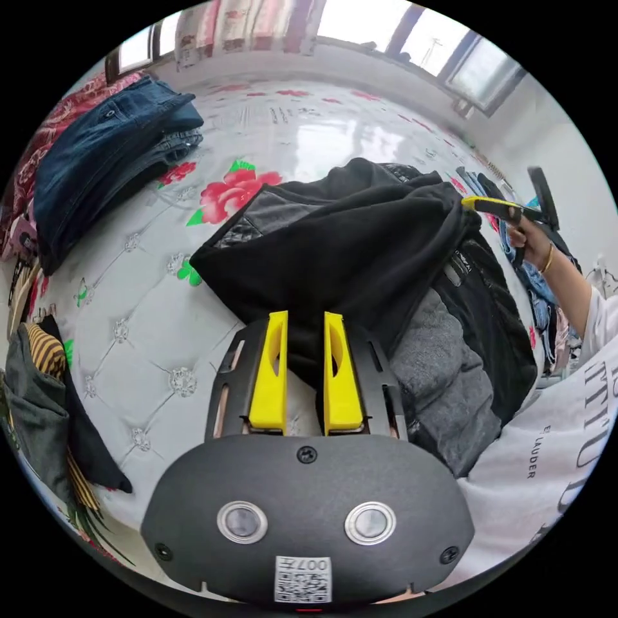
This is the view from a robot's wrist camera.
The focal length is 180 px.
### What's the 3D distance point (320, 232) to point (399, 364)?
16.0 cm

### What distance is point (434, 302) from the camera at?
19.2 cm

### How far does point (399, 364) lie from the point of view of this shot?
15.7 cm

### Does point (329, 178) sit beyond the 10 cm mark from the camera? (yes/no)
yes

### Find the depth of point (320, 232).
19.0 cm

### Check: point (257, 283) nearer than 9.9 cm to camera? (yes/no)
no

